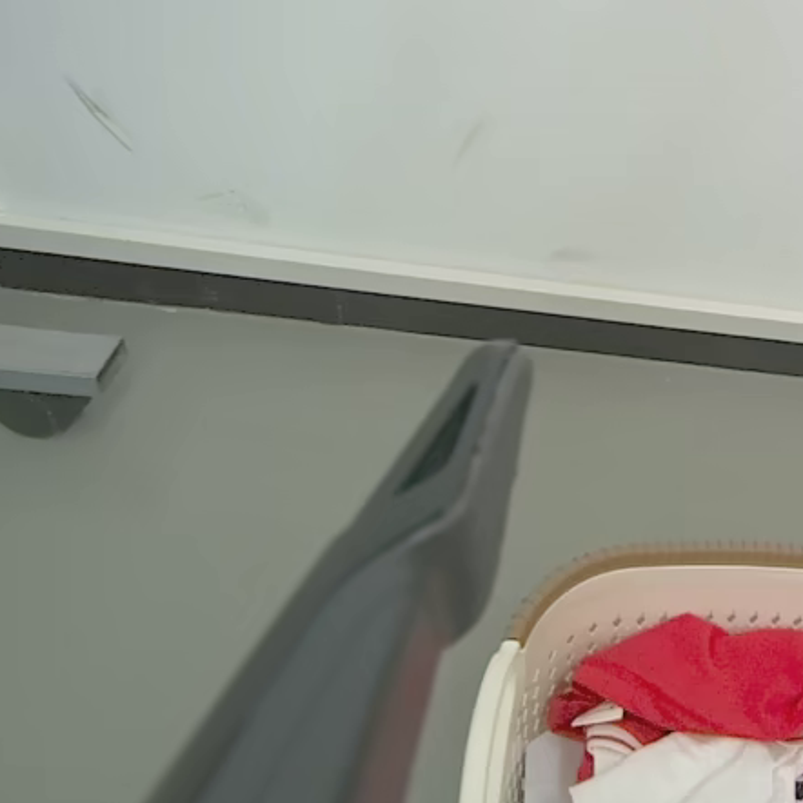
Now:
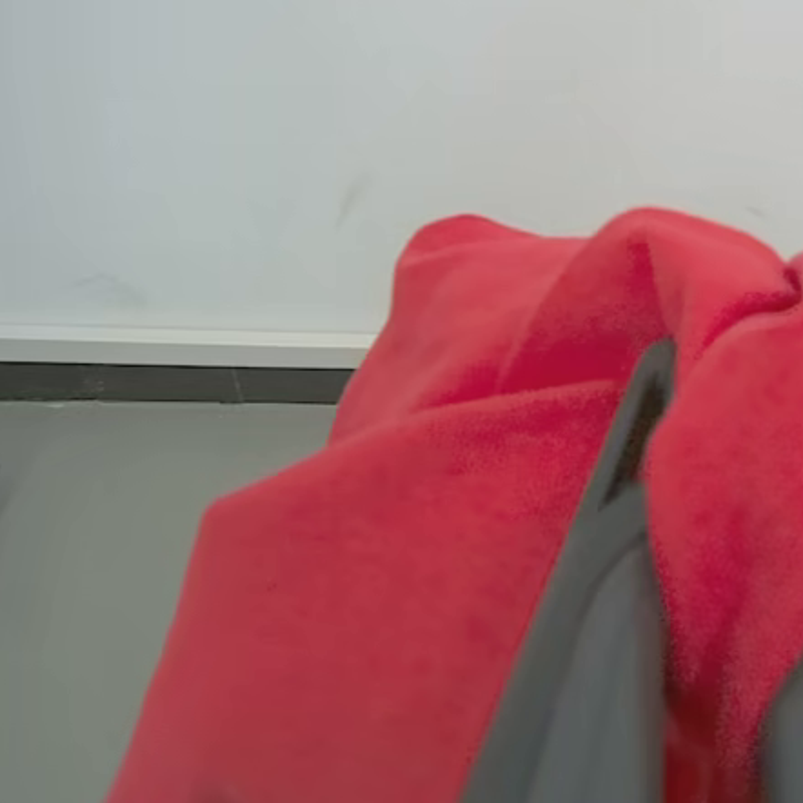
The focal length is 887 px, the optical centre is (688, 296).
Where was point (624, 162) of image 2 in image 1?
[725, 129]
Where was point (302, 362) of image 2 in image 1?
[401, 290]
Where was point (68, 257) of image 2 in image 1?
[202, 170]
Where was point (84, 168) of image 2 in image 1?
[231, 87]
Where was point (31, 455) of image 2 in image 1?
[150, 351]
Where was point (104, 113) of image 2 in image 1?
[258, 38]
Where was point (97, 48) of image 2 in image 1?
out of view
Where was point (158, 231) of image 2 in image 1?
[289, 154]
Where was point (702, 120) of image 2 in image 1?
out of view
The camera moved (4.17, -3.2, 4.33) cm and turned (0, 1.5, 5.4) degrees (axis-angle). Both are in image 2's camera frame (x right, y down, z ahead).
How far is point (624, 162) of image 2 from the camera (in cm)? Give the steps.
Match in image 1: (725, 129)
Lens distortion: small
With the camera's turn undone = (725, 129) rotated by (0, -1.5, -5.4) degrees = (686, 127)
Disparity in x = 686 - 624 = 62 px
Pixels from centre = 686 - 688 = -2 px
Depth = (focal length * move right - pixels from centre * move ahead) / disparity = (887 * 4.17 - (-2) * 4.33) / 62 = (3698.79 - (-8.66)) / 62 = 3707.45 / 62 = 59.8 cm
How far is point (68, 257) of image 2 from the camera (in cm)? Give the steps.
Match in image 1: (202, 170)
Lens distortion: too large to triangulate
Depth ≈ 60.1 cm
